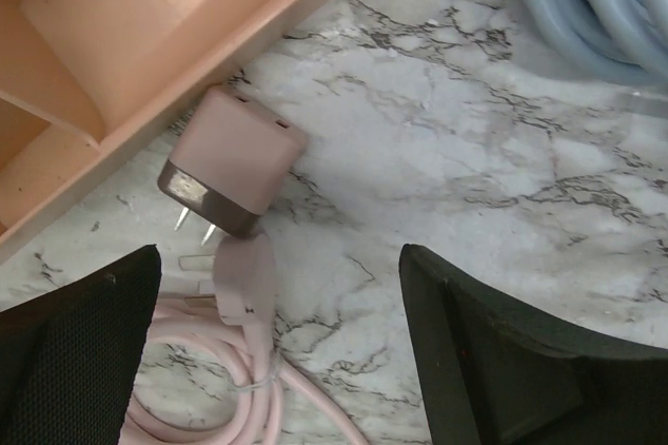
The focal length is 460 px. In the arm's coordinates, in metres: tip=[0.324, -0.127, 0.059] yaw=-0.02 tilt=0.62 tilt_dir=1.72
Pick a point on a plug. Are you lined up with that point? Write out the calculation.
Plug: pixel (237, 150)
Where the gripper would land, going straight down: (297, 212)
Offset right in the image ≈ -0.019 m
Offset up in the image ≈ 0.031 m
Image right, in the arm's axes = (cos(yaw), sin(yaw)) = (cos(-0.02), sin(-0.02)) = (1.000, -0.020)
Image up, in the arm's axes = (-sin(yaw), cos(yaw)) = (0.020, 1.000)
Move = offset right × image right + offset up × image up = -0.019 × (1.000, -0.020) + 0.031 × (0.020, 1.000) = (-0.018, 0.031) m
New position = tip + move = (0.324, -0.127) + (-0.018, 0.031) = (0.306, -0.096) m
Distance to move = √((-0.018)² + 0.031²) = 0.036 m
Lined up (within 0.02 m)? 0.036 ≥ 0.02, so no
